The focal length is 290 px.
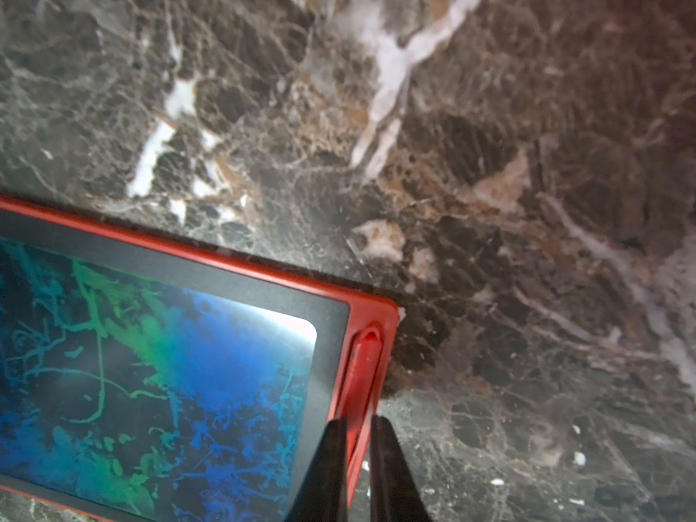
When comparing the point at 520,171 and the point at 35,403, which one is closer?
the point at 520,171

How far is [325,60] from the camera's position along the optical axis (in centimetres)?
7.7

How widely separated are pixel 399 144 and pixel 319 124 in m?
0.023

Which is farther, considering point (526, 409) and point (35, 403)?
point (35, 403)

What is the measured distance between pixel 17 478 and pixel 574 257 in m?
0.257

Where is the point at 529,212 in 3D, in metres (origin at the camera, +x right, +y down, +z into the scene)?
(0.050, -0.012, 0.079)

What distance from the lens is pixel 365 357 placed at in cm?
9.2

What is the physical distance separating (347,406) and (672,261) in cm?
10.1

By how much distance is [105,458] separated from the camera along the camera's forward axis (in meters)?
0.131

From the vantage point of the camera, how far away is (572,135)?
0.238 feet

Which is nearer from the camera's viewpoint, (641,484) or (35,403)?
(641,484)

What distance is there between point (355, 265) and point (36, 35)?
111 millimetres

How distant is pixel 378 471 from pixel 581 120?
94mm

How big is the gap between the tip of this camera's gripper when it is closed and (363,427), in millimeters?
10

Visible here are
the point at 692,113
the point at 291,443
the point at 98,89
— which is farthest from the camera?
the point at 291,443

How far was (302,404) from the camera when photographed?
0.105 m

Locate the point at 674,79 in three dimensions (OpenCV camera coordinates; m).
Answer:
(0.075, -0.039, 0.066)

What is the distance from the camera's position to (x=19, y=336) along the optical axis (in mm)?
117

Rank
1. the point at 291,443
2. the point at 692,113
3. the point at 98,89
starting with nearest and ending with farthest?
the point at 692,113 < the point at 98,89 < the point at 291,443

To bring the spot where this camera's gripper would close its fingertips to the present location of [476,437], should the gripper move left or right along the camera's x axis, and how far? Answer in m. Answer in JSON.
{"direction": "right", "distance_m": 0.043}

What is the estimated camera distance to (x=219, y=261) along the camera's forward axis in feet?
0.310

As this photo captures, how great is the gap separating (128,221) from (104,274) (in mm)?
20

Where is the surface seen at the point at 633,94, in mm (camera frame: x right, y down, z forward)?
(68, -37, 68)

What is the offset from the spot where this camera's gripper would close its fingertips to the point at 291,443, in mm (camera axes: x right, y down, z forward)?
(-24, 13, 17)

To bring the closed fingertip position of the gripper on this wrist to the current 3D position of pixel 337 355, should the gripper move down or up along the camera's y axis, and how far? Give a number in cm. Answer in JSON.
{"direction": "up", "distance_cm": 2.3}

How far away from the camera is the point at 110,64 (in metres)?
0.086

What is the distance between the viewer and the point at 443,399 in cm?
10.0
